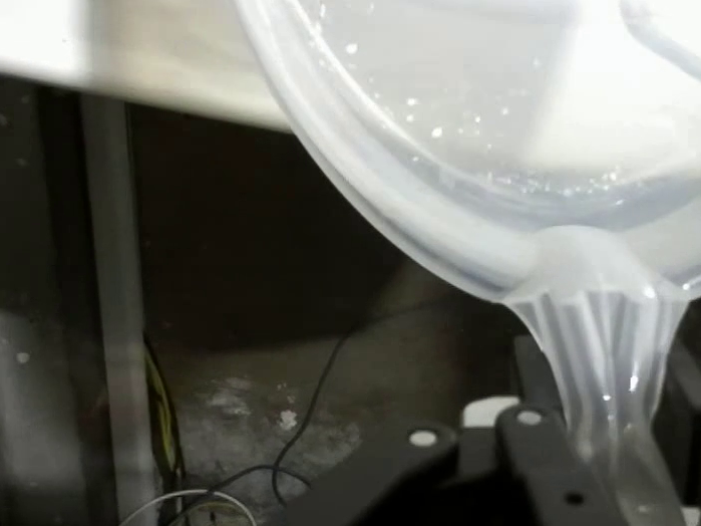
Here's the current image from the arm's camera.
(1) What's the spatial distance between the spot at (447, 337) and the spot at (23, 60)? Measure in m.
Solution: about 1.12 m
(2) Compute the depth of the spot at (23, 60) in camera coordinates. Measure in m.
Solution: about 0.39 m
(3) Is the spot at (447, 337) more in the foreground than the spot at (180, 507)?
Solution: yes
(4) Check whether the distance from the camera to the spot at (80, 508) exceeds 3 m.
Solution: no
